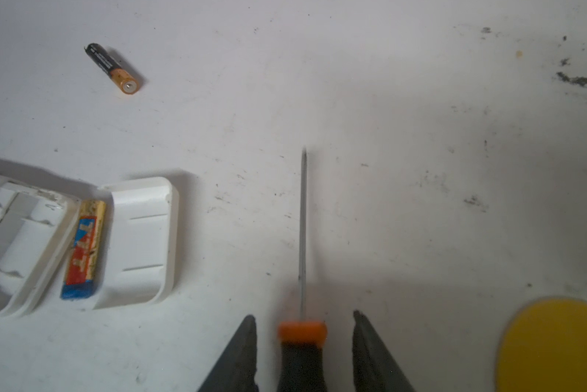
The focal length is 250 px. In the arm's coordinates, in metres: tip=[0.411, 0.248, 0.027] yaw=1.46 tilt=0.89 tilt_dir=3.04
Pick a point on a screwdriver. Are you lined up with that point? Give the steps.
Screwdriver: at (302, 350)
Going straight down, the gripper lands at: (302, 327)
Gap right in the picture ≈ 0.000 m
Gap up in the picture ≈ -0.007 m
Picture right, in the arm's axes = (cos(yaw), sin(yaw)) = (cos(1.46), sin(1.46)) = (0.111, 0.994)
Picture up, in the arm's axes = (-sin(yaw), cos(yaw)) = (-0.994, 0.111)
Move = gap right × picture right + gap up × picture up = 0.000 × (0.111, 0.994) + (-0.007) × (-0.994, 0.111) = (0.007, -0.001) m
New position = tip + move = (0.411, 0.248) + (0.007, -0.001) = (0.418, 0.247) m
Distance to move = √(0.007² + (-0.001)²) = 0.007 m
Lined up (within 0.02 m)? 0.007 < 0.02, so yes
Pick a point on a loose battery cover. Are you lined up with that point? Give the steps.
Loose battery cover: at (139, 243)
Going straight down, the gripper lands at: (302, 327)
Gap right in the picture ≈ -0.078 m
Gap up in the picture ≈ 0.033 m
Picture right, in the arm's axes = (cos(yaw), sin(yaw)) = (cos(1.46), sin(1.46)) = (0.111, 0.994)
Picture up, in the arm's axes = (-sin(yaw), cos(yaw)) = (-0.994, 0.111)
Move = gap right × picture right + gap up × picture up = -0.078 × (0.111, 0.994) + 0.033 × (-0.994, 0.111) = (-0.041, -0.074) m
New position = tip + move = (0.411, 0.248) + (-0.041, -0.074) = (0.370, 0.174) m
Distance to move = √((-0.041)² + (-0.074)²) = 0.085 m
Lined up (within 0.02 m)? 0.085 ≥ 0.02, so no
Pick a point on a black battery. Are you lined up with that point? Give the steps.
Black battery: at (112, 67)
Going straight down, the gripper lands at: (302, 327)
Gap right in the picture ≈ -0.117 m
Gap up in the picture ≈ 0.131 m
Picture right, in the arm's axes = (cos(yaw), sin(yaw)) = (cos(1.46), sin(1.46)) = (0.111, 0.994)
Picture up, in the arm's axes = (-sin(yaw), cos(yaw)) = (-0.994, 0.111)
Move = gap right × picture right + gap up × picture up = -0.117 × (0.111, 0.994) + 0.131 × (-0.994, 0.111) = (-0.143, -0.102) m
New position = tip + move = (0.411, 0.248) + (-0.143, -0.102) = (0.268, 0.146) m
Distance to move = √((-0.143)² + (-0.102)²) = 0.176 m
Lined up (within 0.02 m)? 0.176 ≥ 0.02, so no
